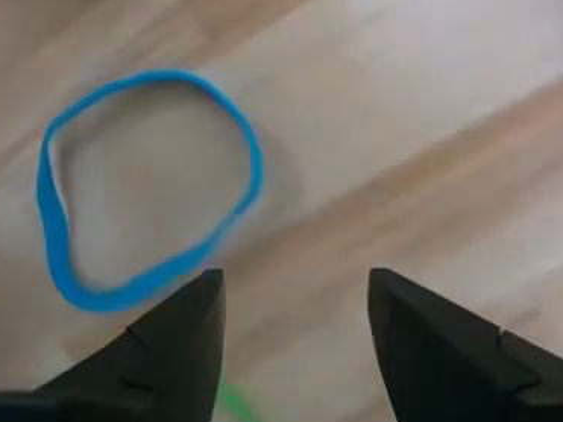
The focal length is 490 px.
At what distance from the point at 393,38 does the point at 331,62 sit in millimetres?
14

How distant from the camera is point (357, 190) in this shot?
0.401ft

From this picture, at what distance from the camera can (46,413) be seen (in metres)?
0.034

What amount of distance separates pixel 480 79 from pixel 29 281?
0.413 feet

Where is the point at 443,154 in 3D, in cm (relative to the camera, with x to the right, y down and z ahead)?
(3.8, -1.4, 11.9)

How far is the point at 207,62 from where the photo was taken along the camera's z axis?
11.1 centimetres

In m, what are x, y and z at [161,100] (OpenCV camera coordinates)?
(-0.028, -0.026, 0.113)

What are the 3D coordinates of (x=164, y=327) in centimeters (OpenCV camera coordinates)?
(-1.8, 1.8, 7.5)

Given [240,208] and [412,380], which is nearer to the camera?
[412,380]

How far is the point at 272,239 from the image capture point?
0.127 m

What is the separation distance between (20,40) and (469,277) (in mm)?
125

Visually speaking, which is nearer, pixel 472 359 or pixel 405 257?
pixel 472 359

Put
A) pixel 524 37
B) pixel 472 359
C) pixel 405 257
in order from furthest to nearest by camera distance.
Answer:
pixel 405 257 > pixel 524 37 > pixel 472 359

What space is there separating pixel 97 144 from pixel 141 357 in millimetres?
69

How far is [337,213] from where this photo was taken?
12.5 cm

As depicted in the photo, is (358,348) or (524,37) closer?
(524,37)

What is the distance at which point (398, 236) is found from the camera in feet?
0.417

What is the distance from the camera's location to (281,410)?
149 mm

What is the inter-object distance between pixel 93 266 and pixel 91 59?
0.177ft

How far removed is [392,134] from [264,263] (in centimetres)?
4.6

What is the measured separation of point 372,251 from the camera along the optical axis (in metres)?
0.128

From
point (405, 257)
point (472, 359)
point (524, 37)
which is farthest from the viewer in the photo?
point (405, 257)

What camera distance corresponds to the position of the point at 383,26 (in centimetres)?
10.8
